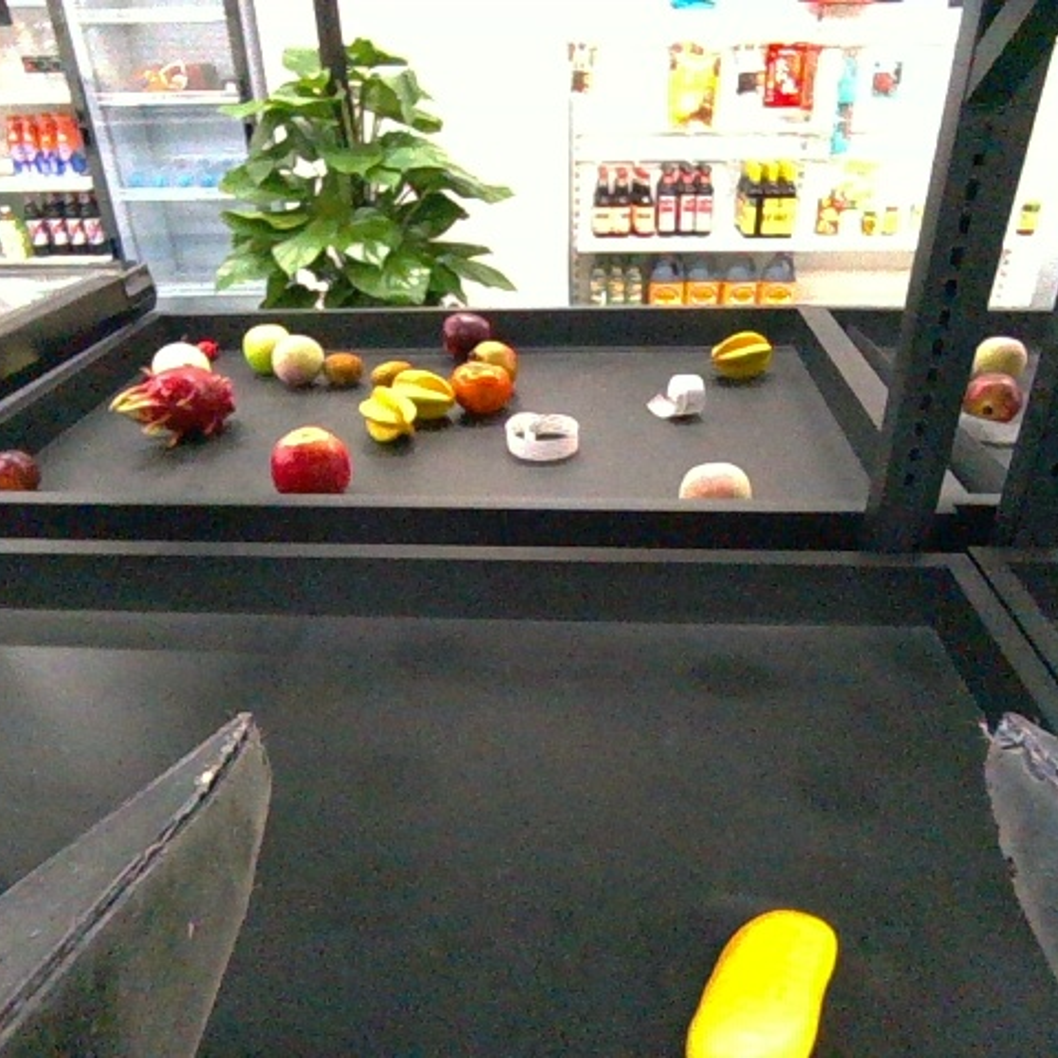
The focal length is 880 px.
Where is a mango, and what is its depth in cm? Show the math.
Location: (768, 988)
Opposite edges: (711, 975), (824, 1005)
Apparent size = √((824 − 711)² + (1005 − 975)²) = 117 px
Actual size ≈ 6.3 cm
Distance = focal length × actual size / apparent size = 880 × 6.3 / 117 = 47.4 cm
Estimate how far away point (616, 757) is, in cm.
68.9
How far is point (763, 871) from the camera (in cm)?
59.3
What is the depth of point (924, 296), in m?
0.71
